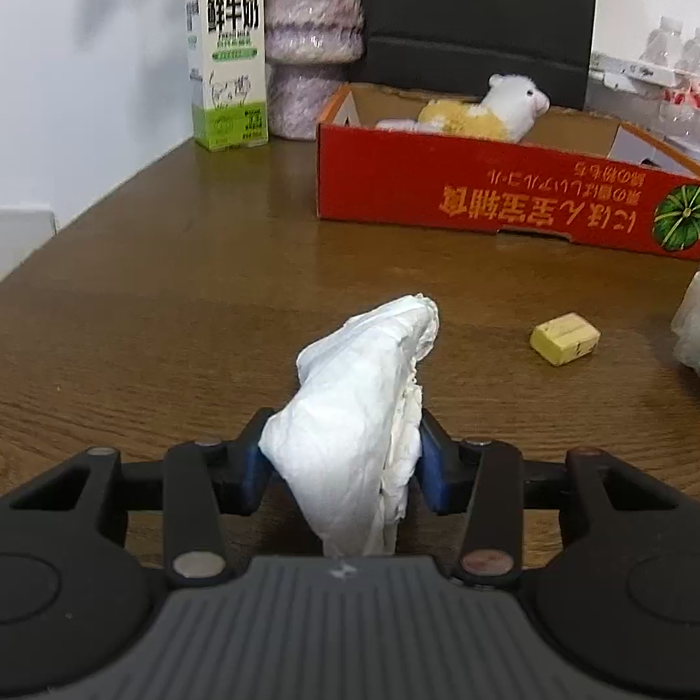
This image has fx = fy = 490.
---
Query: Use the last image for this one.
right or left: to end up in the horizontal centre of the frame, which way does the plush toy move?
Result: left
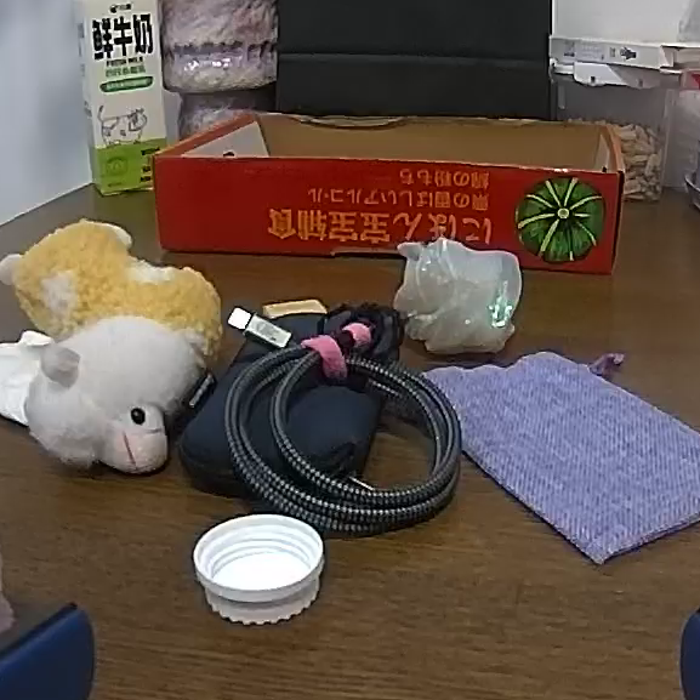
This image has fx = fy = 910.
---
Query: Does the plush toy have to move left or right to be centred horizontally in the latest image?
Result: right
